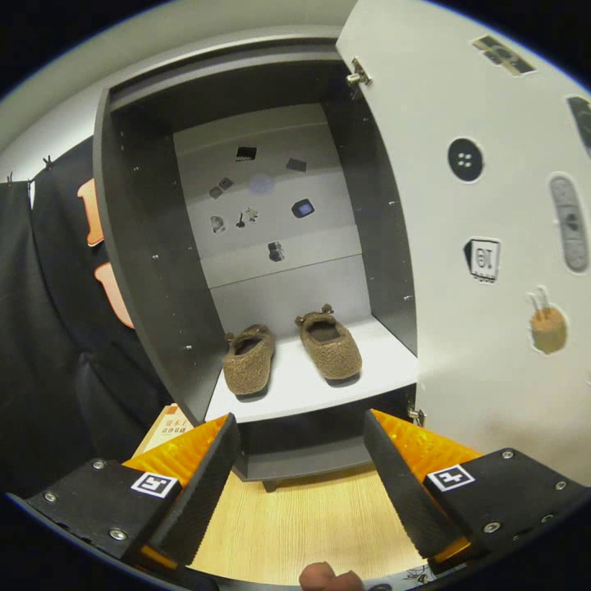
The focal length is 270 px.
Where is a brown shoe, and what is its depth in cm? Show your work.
Position in the image: (327, 351)
Edges: (310, 354), (350, 334)
Size in the image = √((350 − 310)² + (354 − 334)²) = 45 px
True size ≈ 6.9 cm
Depth = focal length × true size ÷ size in the image = 270 × 6.9 ÷ 45 = 41.4 cm
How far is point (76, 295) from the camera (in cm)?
68.2
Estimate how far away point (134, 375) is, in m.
0.797
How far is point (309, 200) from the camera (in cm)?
50.5
